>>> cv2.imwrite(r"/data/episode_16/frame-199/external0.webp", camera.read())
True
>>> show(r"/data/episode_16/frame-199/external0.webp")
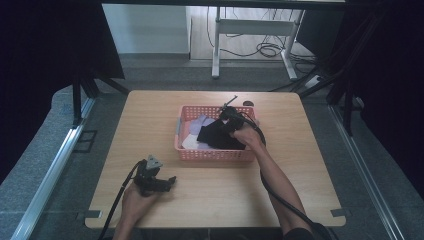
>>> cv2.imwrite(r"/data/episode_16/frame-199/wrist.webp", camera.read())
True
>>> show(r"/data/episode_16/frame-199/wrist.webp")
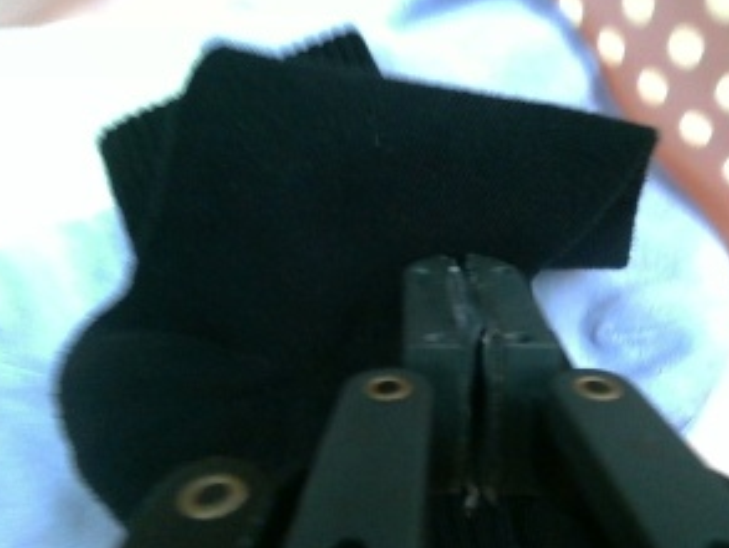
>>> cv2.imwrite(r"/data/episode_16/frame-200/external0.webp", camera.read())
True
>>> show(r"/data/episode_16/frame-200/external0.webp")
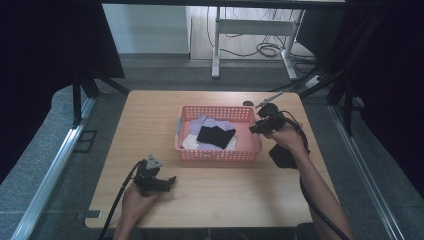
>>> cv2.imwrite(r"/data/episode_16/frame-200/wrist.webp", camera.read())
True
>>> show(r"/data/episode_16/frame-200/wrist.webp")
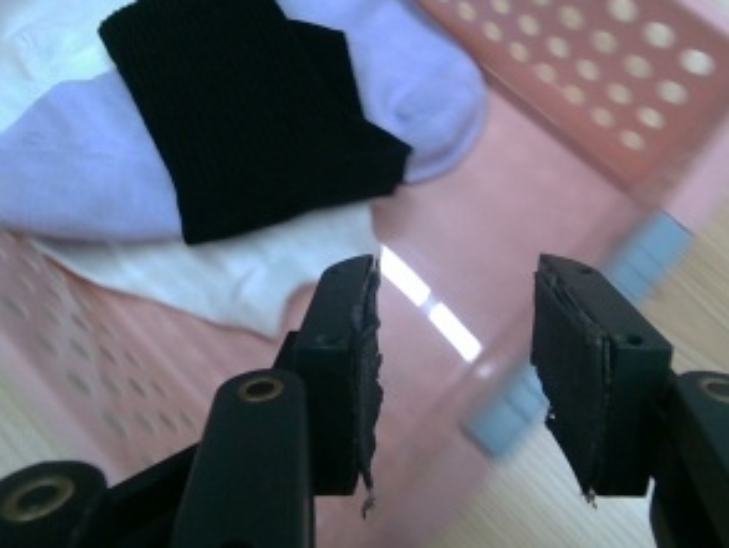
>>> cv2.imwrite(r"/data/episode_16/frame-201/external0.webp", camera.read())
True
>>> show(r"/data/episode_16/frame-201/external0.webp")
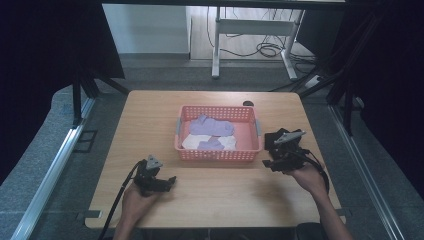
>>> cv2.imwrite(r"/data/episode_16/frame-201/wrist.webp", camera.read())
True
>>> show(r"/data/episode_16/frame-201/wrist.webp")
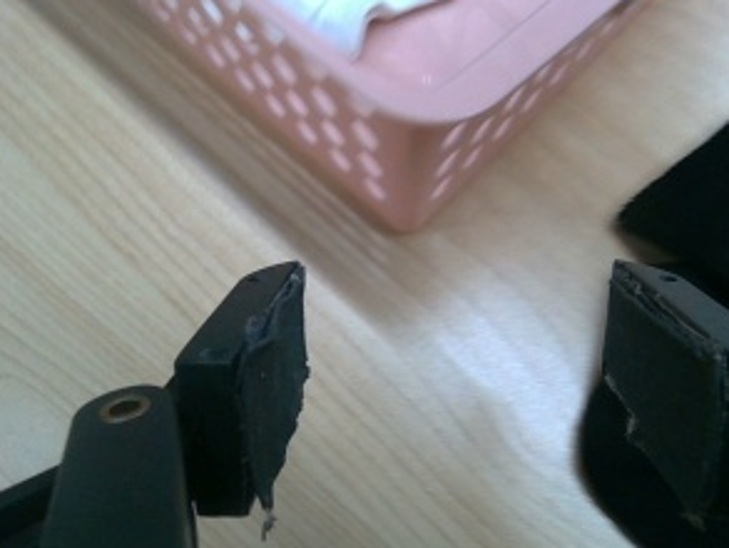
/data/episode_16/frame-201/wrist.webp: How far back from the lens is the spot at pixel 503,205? 18.7 cm from the camera.
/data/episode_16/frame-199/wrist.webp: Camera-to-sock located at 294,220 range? Roughly 10.2 cm from the viewpoint.
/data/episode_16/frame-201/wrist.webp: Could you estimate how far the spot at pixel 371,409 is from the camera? Depth: 16.8 cm.
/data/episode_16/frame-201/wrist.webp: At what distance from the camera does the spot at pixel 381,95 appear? I'd say 10.5 cm.
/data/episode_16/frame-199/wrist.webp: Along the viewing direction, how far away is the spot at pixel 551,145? Approximately 9.7 cm.
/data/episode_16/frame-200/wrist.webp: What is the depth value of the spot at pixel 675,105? About 18.1 cm.
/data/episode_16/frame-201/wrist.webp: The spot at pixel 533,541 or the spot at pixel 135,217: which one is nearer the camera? That's the spot at pixel 533,541.
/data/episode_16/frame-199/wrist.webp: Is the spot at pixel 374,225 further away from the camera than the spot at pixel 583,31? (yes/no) no
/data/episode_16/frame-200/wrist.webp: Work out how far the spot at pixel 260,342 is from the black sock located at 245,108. Straight line: 9.2 cm.
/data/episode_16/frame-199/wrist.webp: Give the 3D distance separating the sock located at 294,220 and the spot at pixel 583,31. They're about 9.5 cm apart.
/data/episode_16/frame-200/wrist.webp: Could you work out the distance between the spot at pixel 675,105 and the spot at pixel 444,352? They're about 12.3 cm apart.
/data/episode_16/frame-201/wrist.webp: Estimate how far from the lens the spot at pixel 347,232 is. 18.8 cm or so.
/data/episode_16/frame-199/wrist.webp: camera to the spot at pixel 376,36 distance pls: Maybe 15.0 cm.
